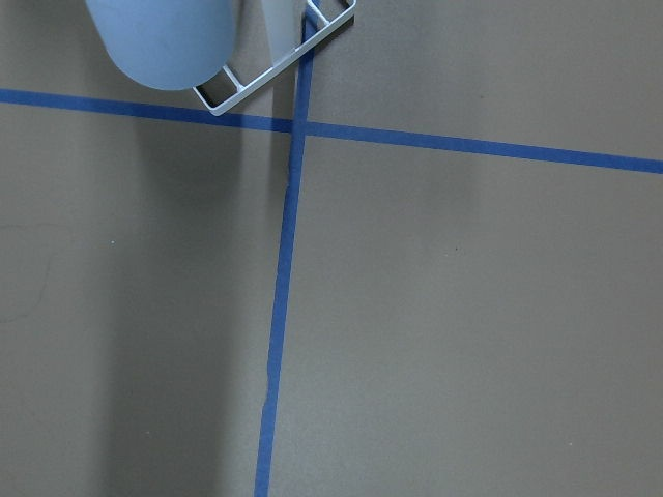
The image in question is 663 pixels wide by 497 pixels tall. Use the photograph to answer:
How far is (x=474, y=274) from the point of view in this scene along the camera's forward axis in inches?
14.27

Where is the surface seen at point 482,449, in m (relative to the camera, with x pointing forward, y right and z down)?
(0.362, 0.114, 0.154)

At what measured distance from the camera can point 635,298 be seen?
1.210 ft

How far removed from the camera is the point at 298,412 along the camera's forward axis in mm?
355

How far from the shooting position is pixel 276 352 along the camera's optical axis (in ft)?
1.16

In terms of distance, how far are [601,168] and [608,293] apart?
97mm

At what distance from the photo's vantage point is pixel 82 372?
0.35 m

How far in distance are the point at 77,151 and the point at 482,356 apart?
1.105 ft

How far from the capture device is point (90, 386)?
34.8 cm

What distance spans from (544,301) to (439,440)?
0.13 metres

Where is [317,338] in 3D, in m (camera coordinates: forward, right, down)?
(0.356, -0.011, 0.068)

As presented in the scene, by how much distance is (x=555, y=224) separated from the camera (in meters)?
0.37

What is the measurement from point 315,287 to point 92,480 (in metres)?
0.21

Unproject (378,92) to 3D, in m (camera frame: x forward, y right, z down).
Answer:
(0.360, 0.035, -0.116)

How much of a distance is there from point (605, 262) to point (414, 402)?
18.2 centimetres

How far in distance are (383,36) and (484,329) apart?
234 millimetres

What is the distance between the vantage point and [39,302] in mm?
346

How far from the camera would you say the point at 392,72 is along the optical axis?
36.0 cm
